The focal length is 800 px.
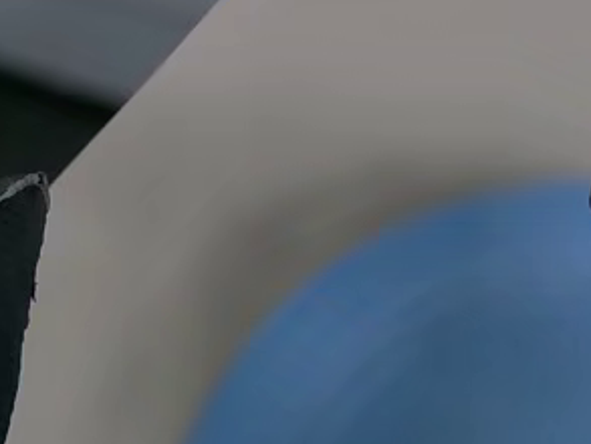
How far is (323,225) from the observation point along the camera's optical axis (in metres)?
0.219

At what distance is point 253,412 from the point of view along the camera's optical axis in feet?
0.593

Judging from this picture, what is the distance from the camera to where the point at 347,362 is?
0.189 meters

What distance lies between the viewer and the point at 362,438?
0.181 m

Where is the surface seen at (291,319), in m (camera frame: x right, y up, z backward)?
(-0.001, -0.022, -0.191)

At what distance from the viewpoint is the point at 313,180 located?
0.229 metres

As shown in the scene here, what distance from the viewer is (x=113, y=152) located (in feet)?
0.809

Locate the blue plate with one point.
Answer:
[473, 428]

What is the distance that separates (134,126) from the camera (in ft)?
0.831

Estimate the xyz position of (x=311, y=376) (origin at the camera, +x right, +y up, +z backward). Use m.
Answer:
(0.003, -0.035, -0.186)

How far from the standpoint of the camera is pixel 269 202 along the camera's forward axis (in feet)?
0.741
